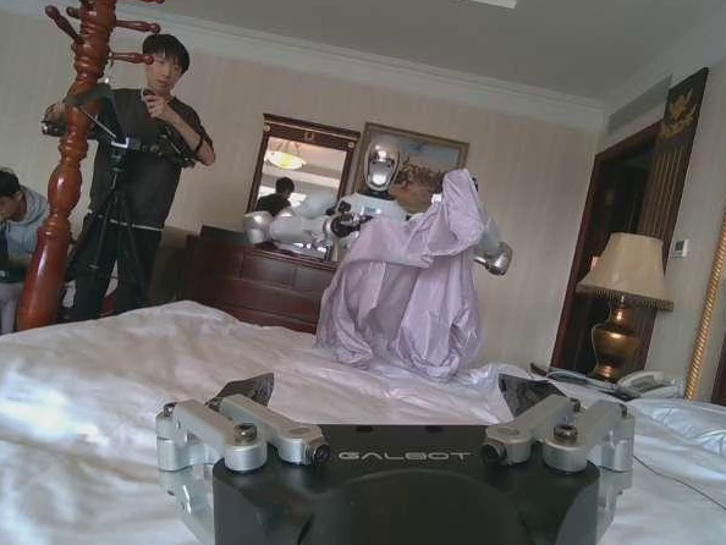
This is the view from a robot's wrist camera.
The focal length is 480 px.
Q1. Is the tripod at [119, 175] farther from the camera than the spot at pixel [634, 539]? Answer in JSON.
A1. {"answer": true}

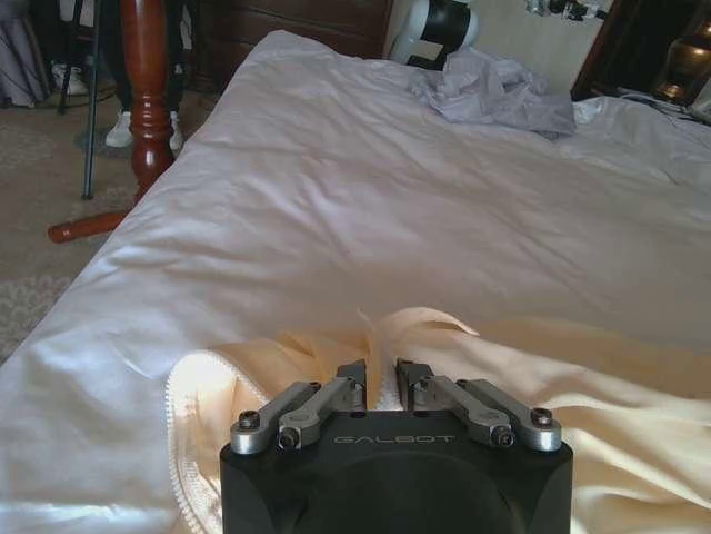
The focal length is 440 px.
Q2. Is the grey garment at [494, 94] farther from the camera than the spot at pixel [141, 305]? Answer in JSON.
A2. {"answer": true}

